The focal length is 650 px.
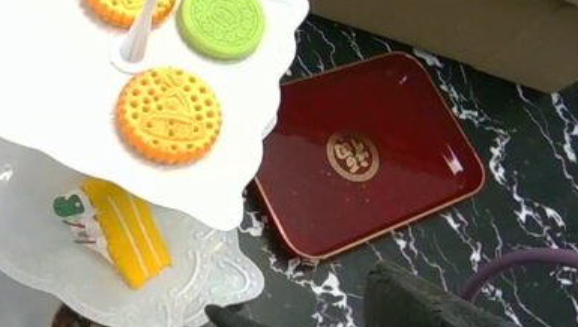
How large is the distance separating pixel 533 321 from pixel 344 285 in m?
0.198

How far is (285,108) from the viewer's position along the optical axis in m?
0.643

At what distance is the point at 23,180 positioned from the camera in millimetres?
362

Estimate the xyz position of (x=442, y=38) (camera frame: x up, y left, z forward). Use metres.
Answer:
(0.130, -0.155, 0.715)

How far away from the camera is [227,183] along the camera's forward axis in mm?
292

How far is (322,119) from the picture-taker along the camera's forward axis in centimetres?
65.6

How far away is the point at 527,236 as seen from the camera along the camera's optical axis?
701 mm

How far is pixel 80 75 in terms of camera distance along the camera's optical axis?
28.5 centimetres

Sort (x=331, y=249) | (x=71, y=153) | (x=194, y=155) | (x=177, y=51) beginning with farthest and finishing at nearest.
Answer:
(x=331, y=249) > (x=177, y=51) > (x=194, y=155) > (x=71, y=153)

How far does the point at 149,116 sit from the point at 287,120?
0.361 metres

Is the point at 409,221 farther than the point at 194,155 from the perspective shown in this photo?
Yes

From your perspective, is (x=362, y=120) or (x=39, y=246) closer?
(x=39, y=246)

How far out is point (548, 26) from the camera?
67.5 cm

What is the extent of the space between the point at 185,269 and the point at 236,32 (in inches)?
5.99

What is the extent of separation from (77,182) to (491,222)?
1.504 ft

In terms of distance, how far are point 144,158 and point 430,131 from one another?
0.468 meters

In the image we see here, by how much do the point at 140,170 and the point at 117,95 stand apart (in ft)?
0.128

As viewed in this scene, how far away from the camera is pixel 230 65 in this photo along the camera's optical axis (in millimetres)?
326

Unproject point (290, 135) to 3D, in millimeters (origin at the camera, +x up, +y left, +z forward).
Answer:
(26, 1, 633)

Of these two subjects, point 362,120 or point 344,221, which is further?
point 362,120

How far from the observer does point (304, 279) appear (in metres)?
0.579

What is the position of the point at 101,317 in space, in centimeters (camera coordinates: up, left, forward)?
(-8.8, 10.7, 35.6)

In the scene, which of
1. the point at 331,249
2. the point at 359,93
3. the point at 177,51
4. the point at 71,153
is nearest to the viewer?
the point at 71,153
